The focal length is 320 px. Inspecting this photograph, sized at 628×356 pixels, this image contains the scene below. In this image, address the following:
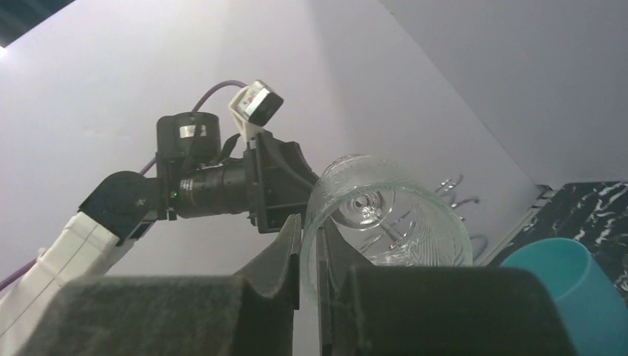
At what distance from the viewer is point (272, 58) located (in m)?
0.688

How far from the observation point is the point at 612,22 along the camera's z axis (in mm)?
404

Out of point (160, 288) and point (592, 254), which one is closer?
point (160, 288)

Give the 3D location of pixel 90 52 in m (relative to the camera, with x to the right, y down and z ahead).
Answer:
(-0.462, -0.266, 0.655)

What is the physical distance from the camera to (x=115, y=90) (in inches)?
25.90

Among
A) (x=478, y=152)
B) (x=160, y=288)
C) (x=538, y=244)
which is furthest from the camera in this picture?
(x=478, y=152)

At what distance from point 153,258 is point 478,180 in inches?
28.14

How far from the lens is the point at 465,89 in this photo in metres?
0.702

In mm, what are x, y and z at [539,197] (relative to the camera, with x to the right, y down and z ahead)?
(514, 37, 727)

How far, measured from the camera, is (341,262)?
92 millimetres

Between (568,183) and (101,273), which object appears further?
(568,183)

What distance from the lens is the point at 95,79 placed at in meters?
0.655

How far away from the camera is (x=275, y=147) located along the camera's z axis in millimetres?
316

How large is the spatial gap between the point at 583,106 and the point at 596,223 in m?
0.187

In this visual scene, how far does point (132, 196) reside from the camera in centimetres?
33.9

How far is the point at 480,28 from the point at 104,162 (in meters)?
0.767

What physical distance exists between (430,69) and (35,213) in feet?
2.912
